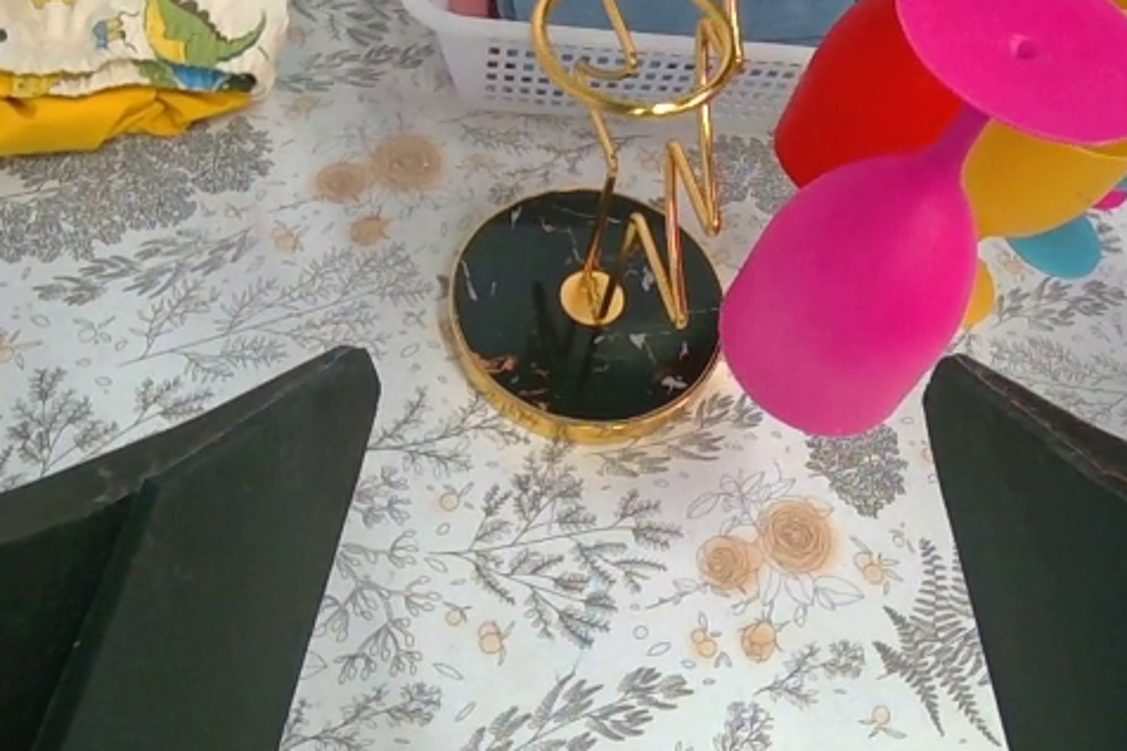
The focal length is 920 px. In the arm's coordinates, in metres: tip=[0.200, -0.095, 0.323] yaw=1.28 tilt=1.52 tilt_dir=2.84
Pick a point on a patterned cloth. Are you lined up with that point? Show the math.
Patterned cloth: pixel (711, 612)
Going straight down, the gripper lands at: (507, 725)
Gap right in the picture ~ 0.093 m
Gap up in the picture ~ 0.053 m
Picture right, in the arm's axes = (cos(yaw), sin(yaw)) = (cos(1.28), sin(1.28)) = (0.287, 0.958)
Picture up, in the arm's axes = (-sin(yaw), cos(yaw)) = (-0.958, 0.287)
Move = gap right * picture right + gap up * picture up = 0.093 * (0.287, 0.958) + 0.053 * (-0.958, 0.287) = (-0.024, 0.104) m
New position = tip + move = (0.200, -0.095) + (-0.024, 0.104) = (0.176, 0.009) m
Distance to move = sqrt((-0.024)**2 + 0.104**2) = 0.107 m
Lined up (within 0.02 m)? 0.107 >= 0.02, so no
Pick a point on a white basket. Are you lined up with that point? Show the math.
White basket: pixel (491, 55)
Going straight down, the gripper lands at: (507, 725)
Gap right in the picture ~ -0.047 m
Gap up in the picture ~ 0.325 m
Picture right, in the arm's axes = (cos(yaw), sin(yaw)) = (cos(1.28), sin(1.28)) = (0.287, 0.958)
Picture up, in the arm's axes = (-sin(yaw), cos(yaw)) = (-0.958, 0.287)
Move = gap right * picture right + gap up * picture up = -0.047 * (0.287, 0.958) + 0.325 * (-0.958, 0.287) = (-0.325, 0.048) m
New position = tip + move = (0.200, -0.095) + (-0.325, 0.048) = (-0.125, -0.047) m
Distance to move = sqrt((-0.325)**2 + 0.048**2) = 0.329 m
Lined up (within 0.02 m)? 0.329 >= 0.02, so no
